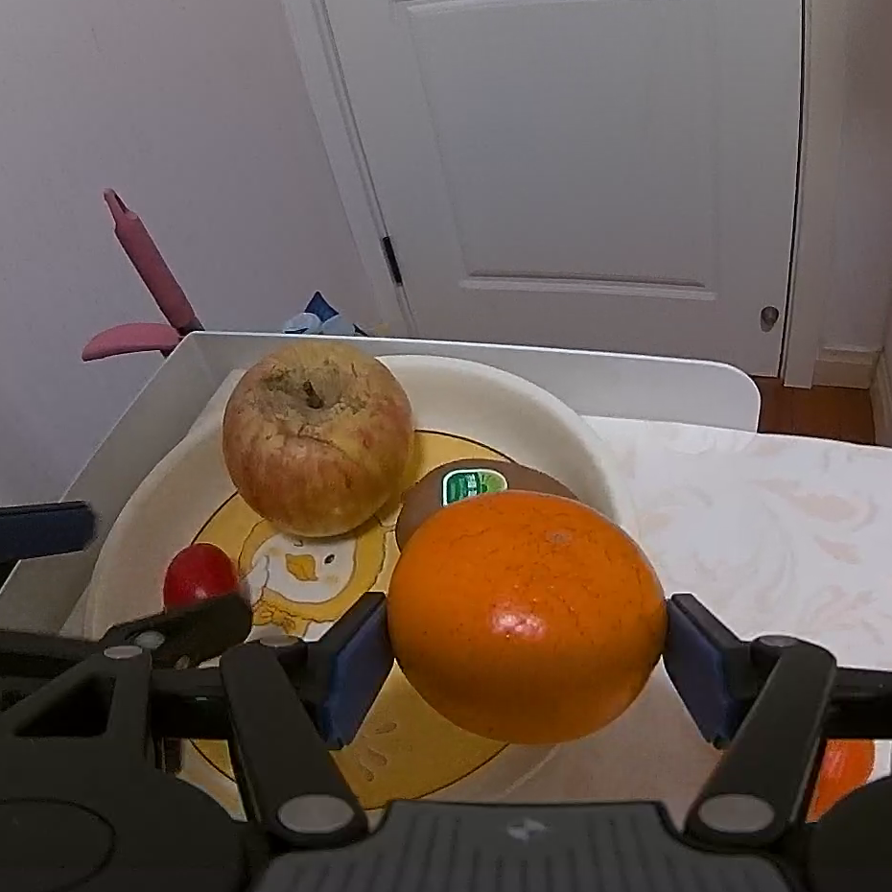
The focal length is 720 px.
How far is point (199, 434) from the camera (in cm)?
28.0
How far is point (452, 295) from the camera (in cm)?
142.7
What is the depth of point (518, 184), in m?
1.19
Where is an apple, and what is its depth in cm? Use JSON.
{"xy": [318, 421], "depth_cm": 23.4}
